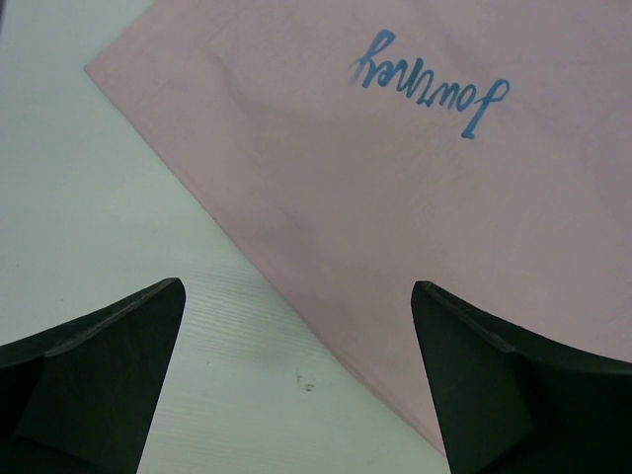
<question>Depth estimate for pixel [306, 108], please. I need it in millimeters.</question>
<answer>294</answer>
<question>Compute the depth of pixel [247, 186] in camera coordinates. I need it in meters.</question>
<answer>0.297</answer>
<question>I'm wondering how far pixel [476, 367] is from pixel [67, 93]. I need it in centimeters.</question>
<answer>32.9</answer>
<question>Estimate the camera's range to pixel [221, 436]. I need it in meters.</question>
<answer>0.314</answer>
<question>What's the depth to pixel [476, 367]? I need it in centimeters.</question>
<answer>9.1</answer>
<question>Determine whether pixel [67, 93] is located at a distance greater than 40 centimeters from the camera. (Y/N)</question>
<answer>N</answer>
